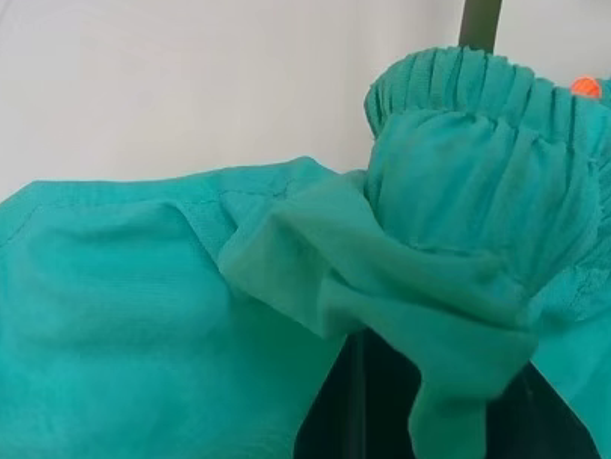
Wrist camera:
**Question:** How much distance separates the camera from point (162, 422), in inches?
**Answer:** 4.4in

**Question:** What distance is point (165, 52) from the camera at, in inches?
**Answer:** 11.1in

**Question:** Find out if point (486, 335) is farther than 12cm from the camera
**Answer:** Nope

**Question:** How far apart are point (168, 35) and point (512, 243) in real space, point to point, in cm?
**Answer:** 25.6cm

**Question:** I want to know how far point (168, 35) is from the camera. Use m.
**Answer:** 0.289m

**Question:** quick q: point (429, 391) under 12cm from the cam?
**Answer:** Yep

